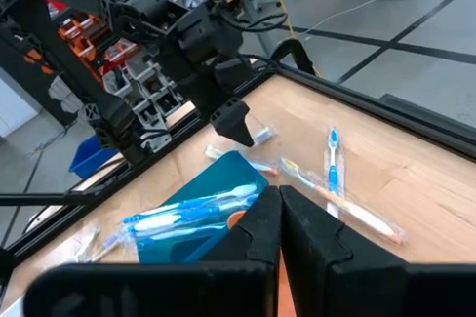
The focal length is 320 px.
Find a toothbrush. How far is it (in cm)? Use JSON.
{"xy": [374, 221], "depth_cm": 33.9}
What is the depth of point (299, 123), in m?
0.55
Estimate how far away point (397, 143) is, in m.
0.41
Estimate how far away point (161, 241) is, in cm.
40.5
